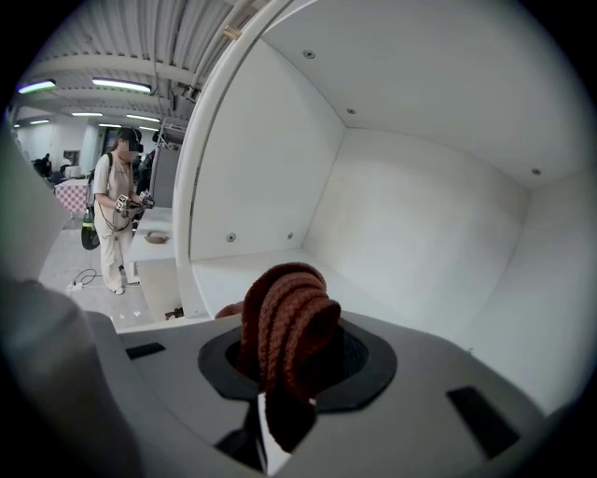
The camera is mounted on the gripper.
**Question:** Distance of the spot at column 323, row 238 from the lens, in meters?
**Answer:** roughly 0.310 m

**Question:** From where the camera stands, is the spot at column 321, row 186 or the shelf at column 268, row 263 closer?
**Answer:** the shelf at column 268, row 263

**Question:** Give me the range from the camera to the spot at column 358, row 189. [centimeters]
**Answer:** roughly 25.7 cm

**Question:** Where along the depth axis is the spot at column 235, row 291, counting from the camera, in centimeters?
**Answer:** roughly 15.4 cm

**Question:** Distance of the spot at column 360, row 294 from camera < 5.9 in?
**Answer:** no

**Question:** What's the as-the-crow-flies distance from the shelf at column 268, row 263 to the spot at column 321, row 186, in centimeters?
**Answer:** roughly 19.3 cm

